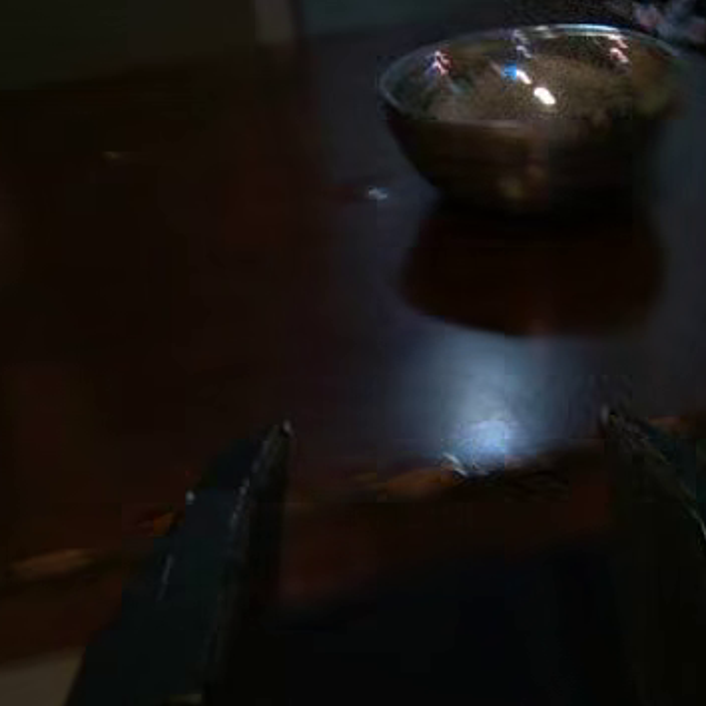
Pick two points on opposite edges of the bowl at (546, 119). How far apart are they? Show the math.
Real span ≈ 13.8 cm
Opposite edges: (390, 132), (673, 109)
Span in pixels = √((673 − 390)² + (132 − 109)²) = 284 px
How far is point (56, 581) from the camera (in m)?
0.260
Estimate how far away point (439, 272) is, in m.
0.372
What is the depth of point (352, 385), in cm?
31.1
